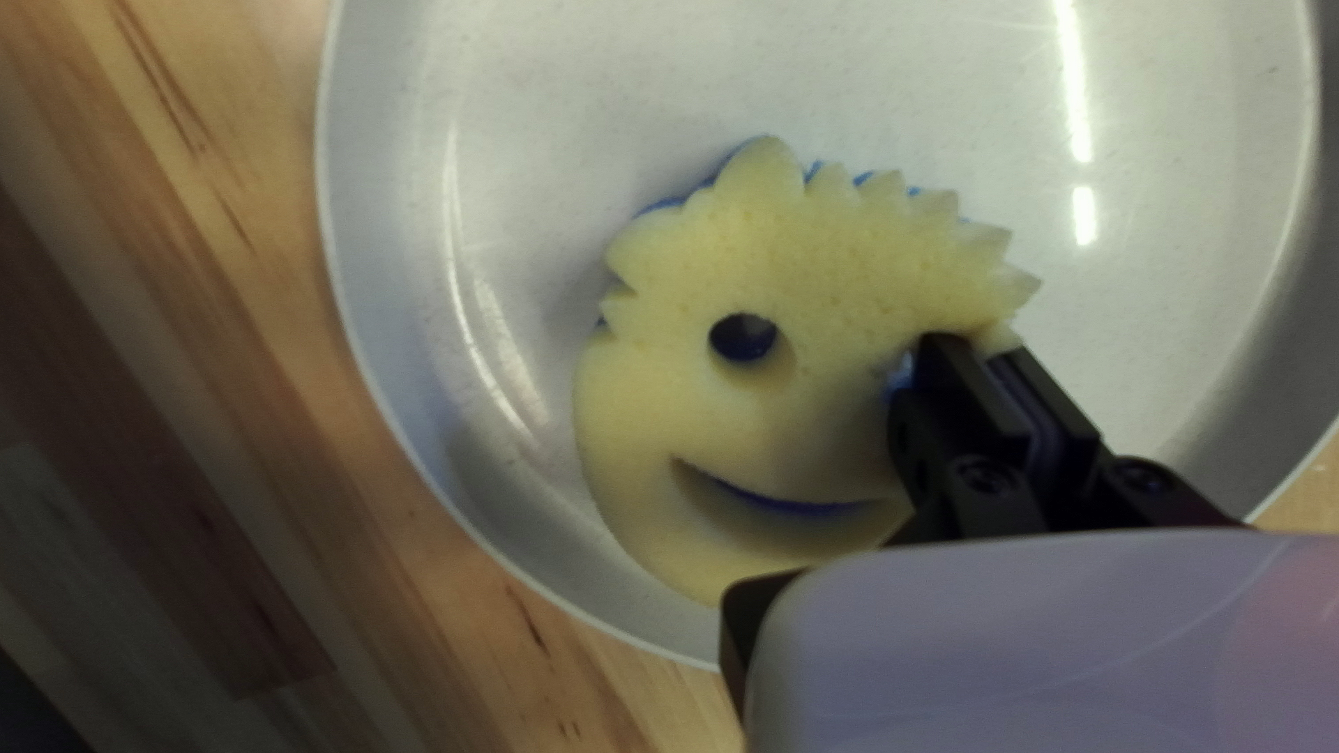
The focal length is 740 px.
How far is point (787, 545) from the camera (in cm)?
16.7
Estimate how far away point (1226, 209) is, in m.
0.189
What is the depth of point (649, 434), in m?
0.159
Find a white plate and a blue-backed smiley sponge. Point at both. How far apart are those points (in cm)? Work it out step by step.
White plate: at (1109, 116), depth ≈ 17.8 cm
Blue-backed smiley sponge: at (792, 272), depth ≈ 14.5 cm
Offset in the image plane ≈ 9.2 cm
Depth offset = 17.8 - 14.5 = 3.3 cm
Straight-line distance = √(offset in the image plane² + depth offset²) = √(9.2² + 3.3²) = 9.8 cm
